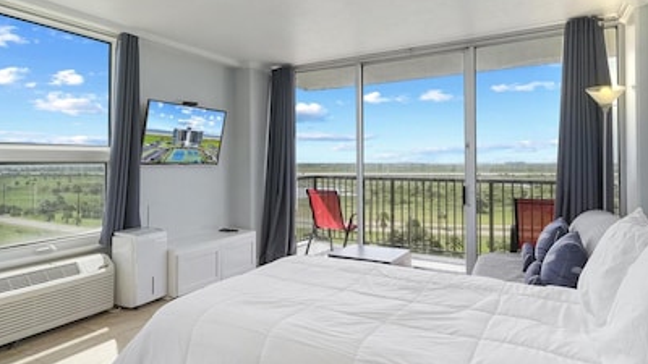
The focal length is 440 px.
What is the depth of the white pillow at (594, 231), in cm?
275.6
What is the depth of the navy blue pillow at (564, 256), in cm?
232.6
